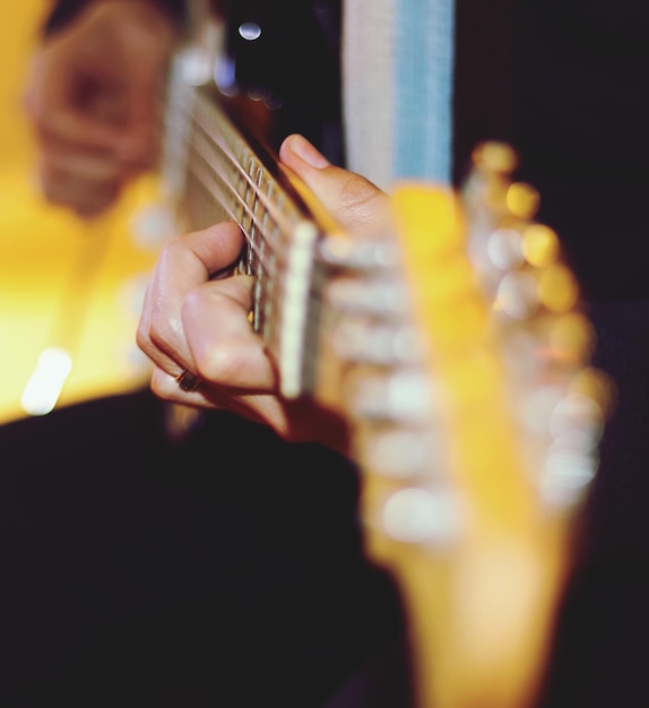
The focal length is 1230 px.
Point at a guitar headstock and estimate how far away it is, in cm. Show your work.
Position in the image: (470, 424)
Opposite edges: (479, 148), (489, 705)
Apparent size = √((489 − 479)² + (705 − 148)²) = 557 px
Physical size ≈ 13.0 cm
Depth = focal length × physical size / apparent size = 1230 × 13.0 / 557 = 28.7 cm
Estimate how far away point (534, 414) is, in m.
0.279
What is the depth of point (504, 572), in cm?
28.1
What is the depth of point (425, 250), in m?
0.291
